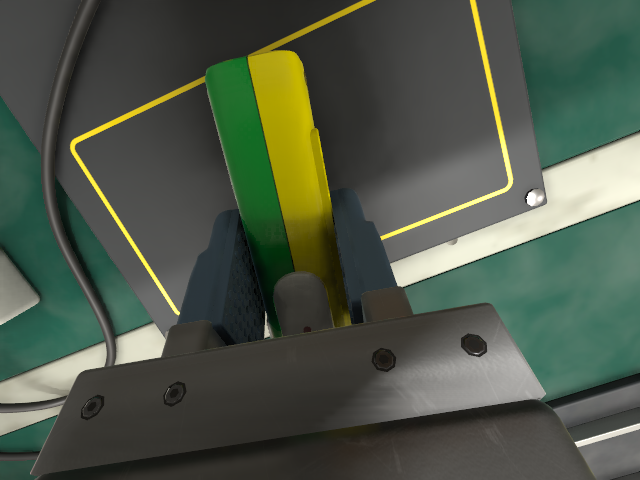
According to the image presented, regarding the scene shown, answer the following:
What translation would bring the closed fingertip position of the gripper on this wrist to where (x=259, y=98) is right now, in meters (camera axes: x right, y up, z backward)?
(-0.008, 0.042, 0.036)

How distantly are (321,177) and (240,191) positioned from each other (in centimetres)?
2.8

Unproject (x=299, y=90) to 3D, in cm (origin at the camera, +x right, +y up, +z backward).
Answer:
(-0.7, 4.7, -9.6)

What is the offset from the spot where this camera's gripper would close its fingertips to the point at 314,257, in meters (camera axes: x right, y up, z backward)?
(0.009, -0.009, 0.022)

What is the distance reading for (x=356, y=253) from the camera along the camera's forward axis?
0.295ft

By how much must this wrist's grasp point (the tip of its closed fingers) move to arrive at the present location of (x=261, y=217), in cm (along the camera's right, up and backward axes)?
(-0.9, 0.5, 2.6)

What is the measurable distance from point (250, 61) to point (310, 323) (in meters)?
0.090

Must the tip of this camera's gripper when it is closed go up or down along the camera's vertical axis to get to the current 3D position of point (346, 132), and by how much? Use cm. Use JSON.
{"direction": "up", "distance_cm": 5.4}

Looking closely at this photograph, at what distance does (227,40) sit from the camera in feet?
0.480

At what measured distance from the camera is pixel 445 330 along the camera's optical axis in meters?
0.062

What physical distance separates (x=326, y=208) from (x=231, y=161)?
0.036 meters

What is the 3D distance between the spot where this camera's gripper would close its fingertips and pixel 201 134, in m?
0.079

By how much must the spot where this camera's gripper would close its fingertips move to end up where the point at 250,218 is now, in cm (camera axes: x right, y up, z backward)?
(-1.3, 0.5, 2.5)

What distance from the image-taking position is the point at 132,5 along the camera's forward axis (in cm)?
14.1

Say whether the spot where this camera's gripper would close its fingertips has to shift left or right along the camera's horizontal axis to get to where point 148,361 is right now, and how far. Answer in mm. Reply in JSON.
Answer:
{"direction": "left", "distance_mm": 28}

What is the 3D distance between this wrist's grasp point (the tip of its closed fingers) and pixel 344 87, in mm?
81

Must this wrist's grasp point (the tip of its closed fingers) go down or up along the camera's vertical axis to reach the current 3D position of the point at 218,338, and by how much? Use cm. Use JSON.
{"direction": "down", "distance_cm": 3.0}

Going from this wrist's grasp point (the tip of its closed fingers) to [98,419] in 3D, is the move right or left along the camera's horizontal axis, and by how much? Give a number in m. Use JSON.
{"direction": "left", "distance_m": 0.034}

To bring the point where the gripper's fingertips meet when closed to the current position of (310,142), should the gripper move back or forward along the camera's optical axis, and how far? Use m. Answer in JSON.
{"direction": "back", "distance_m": 0.030}

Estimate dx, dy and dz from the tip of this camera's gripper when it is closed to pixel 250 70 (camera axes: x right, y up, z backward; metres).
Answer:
(-0.010, 0.049, 0.038)
